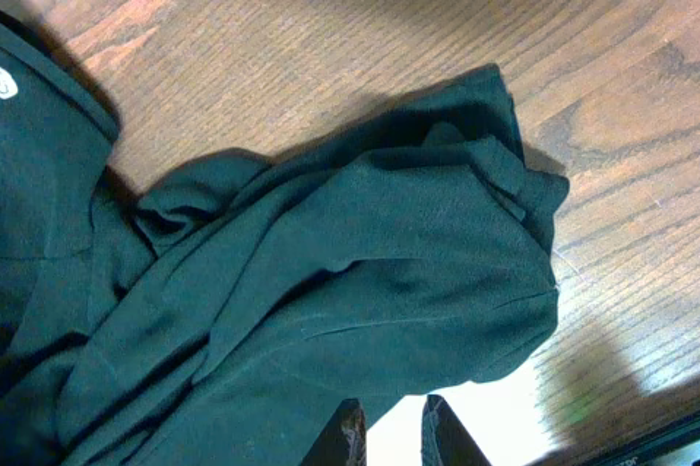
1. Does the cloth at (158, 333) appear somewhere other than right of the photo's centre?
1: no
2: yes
2: yes
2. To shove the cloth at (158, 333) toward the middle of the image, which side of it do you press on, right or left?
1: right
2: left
2: left
